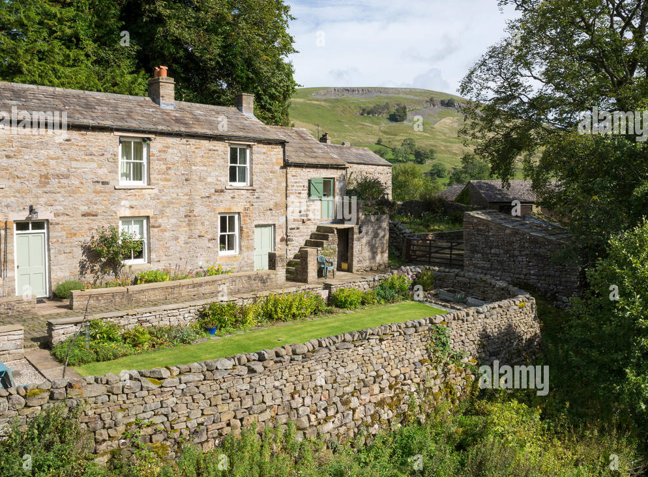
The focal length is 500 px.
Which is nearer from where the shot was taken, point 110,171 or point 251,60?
point 110,171

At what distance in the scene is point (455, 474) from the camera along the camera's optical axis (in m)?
11.0

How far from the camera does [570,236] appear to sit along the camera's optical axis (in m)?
21.4

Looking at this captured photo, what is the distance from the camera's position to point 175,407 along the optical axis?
30.7ft

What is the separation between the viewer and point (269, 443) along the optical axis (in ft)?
33.3

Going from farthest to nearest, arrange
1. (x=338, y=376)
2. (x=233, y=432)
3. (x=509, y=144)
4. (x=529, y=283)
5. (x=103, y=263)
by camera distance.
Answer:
(x=509, y=144)
(x=529, y=283)
(x=103, y=263)
(x=338, y=376)
(x=233, y=432)

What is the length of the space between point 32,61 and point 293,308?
722 inches

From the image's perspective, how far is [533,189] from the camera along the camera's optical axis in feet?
82.6

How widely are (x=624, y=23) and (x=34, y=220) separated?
27.2 metres

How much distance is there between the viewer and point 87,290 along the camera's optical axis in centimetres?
1488

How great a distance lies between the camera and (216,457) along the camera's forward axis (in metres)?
9.11

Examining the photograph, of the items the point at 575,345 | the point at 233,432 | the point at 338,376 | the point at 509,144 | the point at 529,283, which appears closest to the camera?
the point at 233,432

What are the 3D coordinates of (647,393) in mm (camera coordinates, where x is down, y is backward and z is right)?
(3541, -11561, 7383)

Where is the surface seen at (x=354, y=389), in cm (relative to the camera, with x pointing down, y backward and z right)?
(368, -1228, 74)

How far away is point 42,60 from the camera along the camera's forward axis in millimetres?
25478

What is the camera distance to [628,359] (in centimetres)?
1237

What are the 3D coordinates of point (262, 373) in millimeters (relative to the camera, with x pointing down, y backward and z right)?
(2839, -10616, -1301)

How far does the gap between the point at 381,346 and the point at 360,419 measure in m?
1.95

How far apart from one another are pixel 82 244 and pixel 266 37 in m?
19.2

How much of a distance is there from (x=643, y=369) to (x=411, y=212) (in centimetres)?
3010

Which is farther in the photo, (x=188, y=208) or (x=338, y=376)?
(x=188, y=208)

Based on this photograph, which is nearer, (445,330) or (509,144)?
(445,330)

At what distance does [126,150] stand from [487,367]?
1422cm
